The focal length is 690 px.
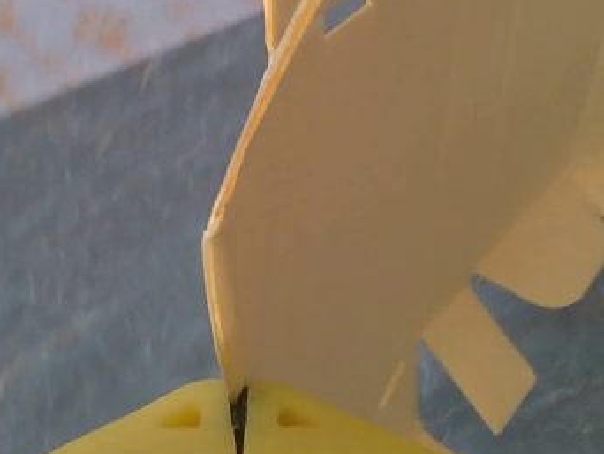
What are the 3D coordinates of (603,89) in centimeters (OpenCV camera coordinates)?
(11.6, -5.4, 27.1)

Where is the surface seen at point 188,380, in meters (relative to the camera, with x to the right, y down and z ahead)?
(-0.068, 0.090, 0.415)

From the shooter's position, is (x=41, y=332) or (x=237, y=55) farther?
(x=237, y=55)

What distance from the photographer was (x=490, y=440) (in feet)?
1.08

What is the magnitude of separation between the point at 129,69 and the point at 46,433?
1.009 feet

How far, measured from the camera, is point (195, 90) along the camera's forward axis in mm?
535

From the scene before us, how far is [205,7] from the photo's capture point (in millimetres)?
548

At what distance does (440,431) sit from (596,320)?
0.290 feet

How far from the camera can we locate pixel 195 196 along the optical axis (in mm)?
481

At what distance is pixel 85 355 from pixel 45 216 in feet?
0.47

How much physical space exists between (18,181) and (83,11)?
15.8 cm

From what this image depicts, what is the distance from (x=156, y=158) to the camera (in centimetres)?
51.8

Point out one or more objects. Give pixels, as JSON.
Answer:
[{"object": "paper box", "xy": [449, 147]}]

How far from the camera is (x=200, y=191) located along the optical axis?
18.95 inches

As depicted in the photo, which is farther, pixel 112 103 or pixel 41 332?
pixel 112 103

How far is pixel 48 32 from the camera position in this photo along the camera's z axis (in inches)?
22.39

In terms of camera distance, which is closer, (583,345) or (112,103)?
(583,345)

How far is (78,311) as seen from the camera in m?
0.48
